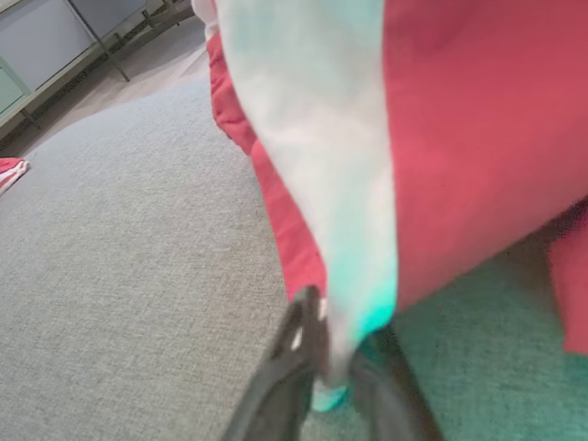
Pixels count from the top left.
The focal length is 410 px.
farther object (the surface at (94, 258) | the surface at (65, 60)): The surface at (65, 60)
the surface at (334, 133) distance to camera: 84 millimetres
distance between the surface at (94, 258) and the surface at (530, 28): 196 millimetres
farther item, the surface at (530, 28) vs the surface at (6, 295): The surface at (6, 295)
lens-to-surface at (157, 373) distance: 133 millimetres
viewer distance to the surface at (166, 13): 2869 millimetres
